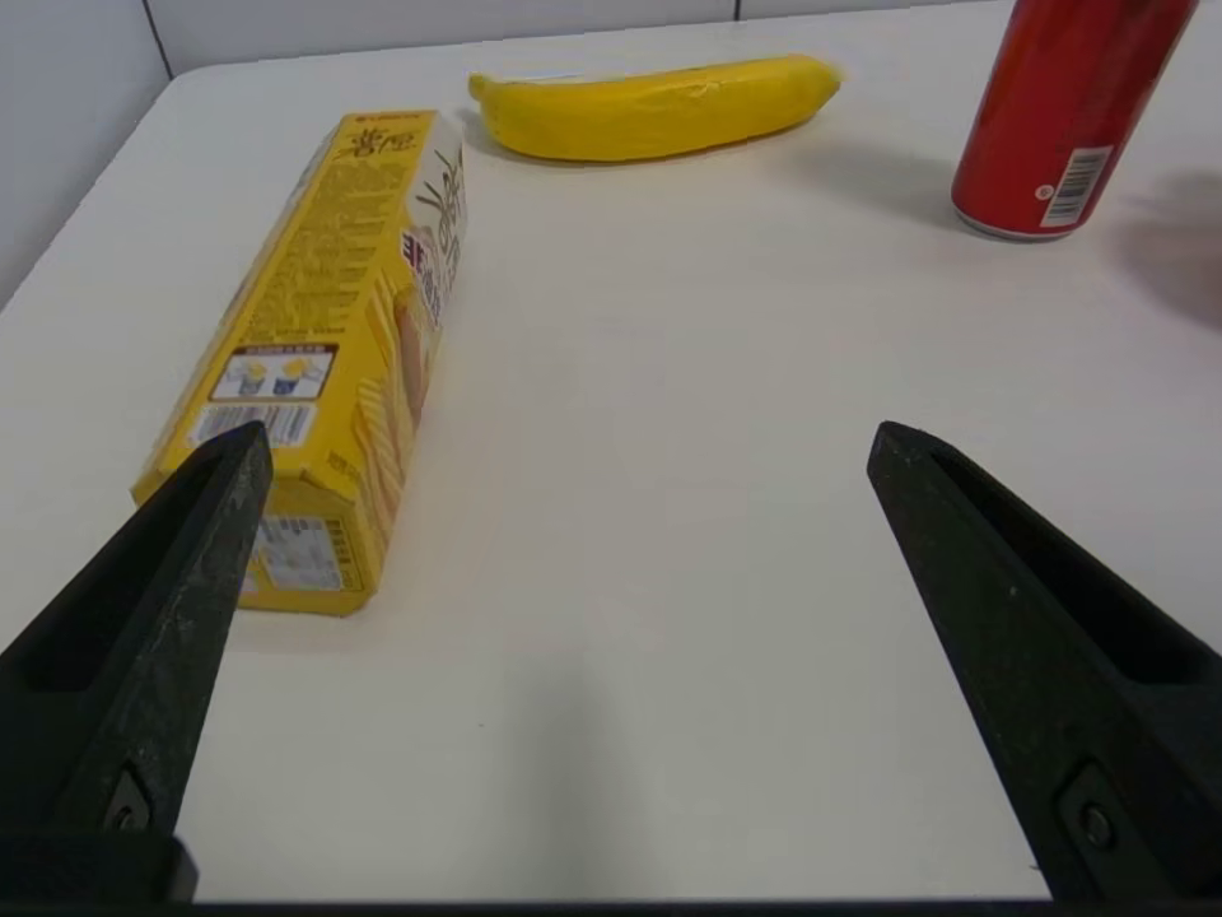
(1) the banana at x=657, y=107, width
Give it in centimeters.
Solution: Just about 4.2 cm.
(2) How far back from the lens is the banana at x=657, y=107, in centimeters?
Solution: 40.4 cm.
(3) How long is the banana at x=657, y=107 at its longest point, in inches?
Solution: 7.1 in.
